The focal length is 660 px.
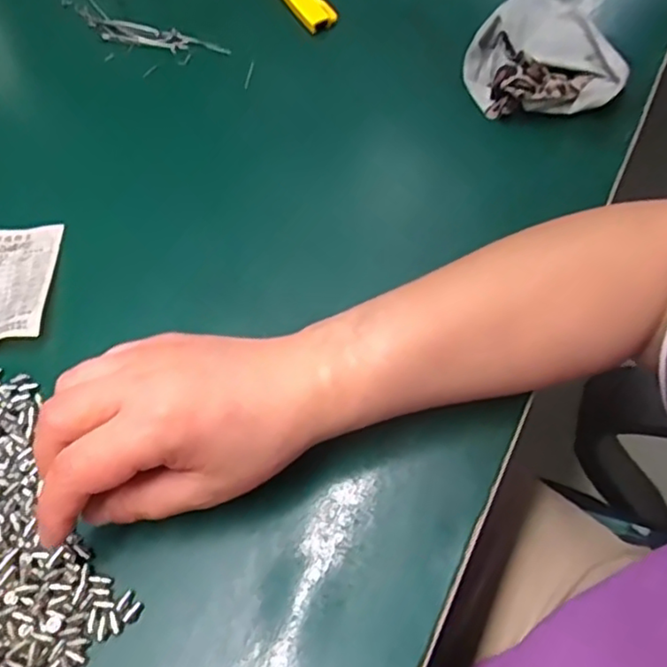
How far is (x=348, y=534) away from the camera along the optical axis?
0.307 meters

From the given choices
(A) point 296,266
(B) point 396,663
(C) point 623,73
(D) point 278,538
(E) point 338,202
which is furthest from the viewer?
(A) point 296,266

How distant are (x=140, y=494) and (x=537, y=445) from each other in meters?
0.446

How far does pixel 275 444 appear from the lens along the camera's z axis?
0.905ft

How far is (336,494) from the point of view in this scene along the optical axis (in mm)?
318

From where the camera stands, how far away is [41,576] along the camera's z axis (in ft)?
0.959

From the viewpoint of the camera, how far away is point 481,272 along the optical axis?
1.055ft

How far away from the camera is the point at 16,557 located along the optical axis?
29.5cm

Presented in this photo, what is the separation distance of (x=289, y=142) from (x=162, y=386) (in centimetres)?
52.0

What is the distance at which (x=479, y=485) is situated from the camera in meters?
0.320

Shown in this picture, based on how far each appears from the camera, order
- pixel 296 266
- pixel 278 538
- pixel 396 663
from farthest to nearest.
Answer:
1. pixel 296 266
2. pixel 278 538
3. pixel 396 663

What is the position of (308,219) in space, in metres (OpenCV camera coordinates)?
(-0.031, -0.136, 0.790)

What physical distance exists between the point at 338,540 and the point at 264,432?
0.072 m

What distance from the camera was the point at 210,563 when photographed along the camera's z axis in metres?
0.303

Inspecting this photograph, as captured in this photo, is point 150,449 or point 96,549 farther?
point 96,549

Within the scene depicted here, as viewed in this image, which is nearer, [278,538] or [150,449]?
[150,449]

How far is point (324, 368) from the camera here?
288mm

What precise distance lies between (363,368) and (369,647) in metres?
0.119

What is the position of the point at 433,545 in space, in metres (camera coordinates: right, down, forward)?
(0.045, 0.097, 0.304)

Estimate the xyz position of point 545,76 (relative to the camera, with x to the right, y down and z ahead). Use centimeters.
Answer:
(13.7, -16.7, 43.8)

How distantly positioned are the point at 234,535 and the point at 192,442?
2.94 inches

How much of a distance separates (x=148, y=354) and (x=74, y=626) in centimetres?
12.5

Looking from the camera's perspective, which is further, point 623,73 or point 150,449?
point 623,73
